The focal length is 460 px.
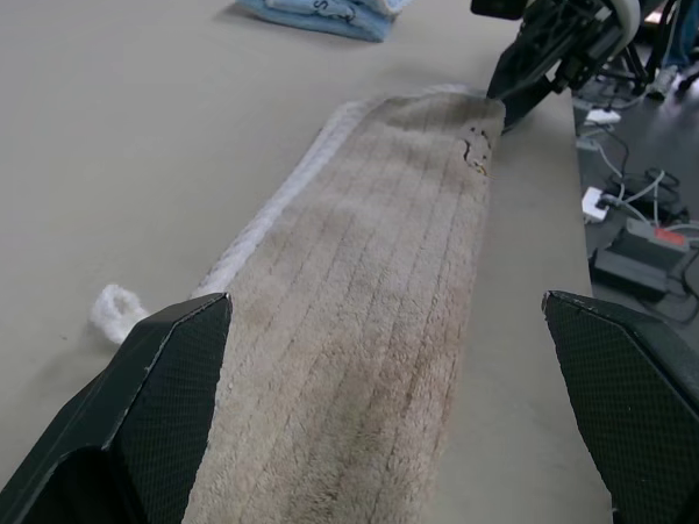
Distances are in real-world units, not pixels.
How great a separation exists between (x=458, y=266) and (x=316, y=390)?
9.8 centimetres

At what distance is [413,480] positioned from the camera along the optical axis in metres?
0.144

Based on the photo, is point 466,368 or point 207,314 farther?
point 466,368

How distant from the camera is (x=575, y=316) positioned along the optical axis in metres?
0.090

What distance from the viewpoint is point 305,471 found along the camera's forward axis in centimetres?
13.8

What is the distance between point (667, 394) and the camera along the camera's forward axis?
0.062 meters

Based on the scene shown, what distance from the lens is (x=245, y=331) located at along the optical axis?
6.97 inches

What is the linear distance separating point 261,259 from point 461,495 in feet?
0.408

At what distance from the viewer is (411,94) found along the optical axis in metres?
0.353

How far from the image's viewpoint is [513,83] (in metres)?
0.312

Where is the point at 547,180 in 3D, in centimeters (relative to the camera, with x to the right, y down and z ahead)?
(12.7, -5.2, 29.1)

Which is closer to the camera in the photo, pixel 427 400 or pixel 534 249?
pixel 427 400

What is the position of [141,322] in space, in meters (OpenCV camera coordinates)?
(-0.036, 0.011, 0.079)

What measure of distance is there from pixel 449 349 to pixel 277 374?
0.229ft

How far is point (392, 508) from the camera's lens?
0.135m

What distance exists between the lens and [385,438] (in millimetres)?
151

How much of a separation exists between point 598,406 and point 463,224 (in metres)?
0.174

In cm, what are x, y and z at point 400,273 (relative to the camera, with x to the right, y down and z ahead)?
(2.4, 0.5, 20.9)

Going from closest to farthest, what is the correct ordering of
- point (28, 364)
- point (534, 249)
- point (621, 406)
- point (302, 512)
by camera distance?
point (621, 406)
point (302, 512)
point (28, 364)
point (534, 249)

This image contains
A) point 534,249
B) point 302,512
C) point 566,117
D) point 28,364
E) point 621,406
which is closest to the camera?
point 621,406

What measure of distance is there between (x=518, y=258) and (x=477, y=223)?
0.029m

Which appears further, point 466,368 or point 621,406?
point 466,368

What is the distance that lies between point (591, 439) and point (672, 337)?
0.080 ft
